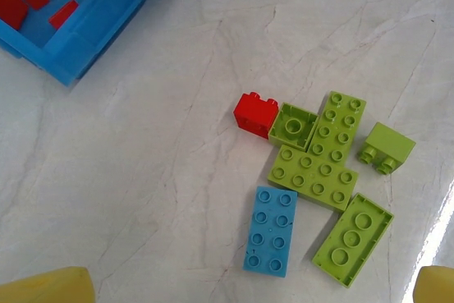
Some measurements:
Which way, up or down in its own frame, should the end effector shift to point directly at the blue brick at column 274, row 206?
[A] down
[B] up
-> [A]
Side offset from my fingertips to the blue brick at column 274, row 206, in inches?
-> 0.7in right
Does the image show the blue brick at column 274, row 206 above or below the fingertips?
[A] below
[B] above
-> [B]
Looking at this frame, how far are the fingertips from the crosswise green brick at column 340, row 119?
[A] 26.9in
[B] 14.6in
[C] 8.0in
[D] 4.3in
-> [C]
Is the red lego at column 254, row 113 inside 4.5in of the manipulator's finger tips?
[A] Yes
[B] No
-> [B]
